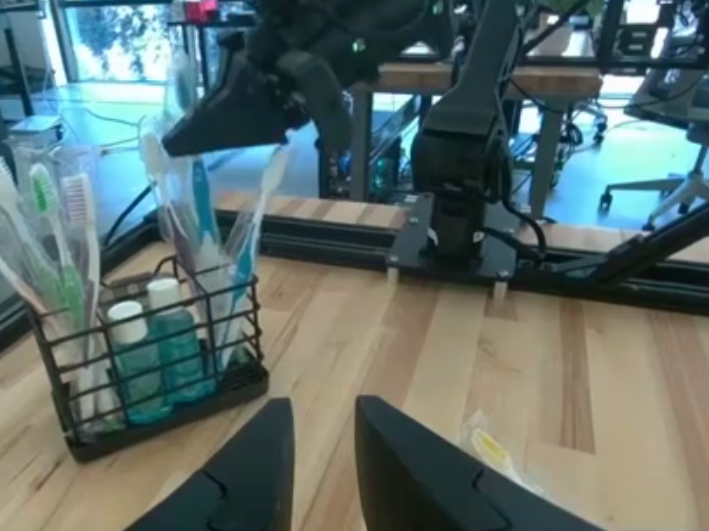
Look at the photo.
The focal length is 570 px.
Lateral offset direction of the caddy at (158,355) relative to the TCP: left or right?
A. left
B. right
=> A.
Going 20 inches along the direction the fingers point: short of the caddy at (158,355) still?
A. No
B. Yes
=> A.
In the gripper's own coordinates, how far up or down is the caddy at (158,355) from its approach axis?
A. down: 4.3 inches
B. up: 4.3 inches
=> A.
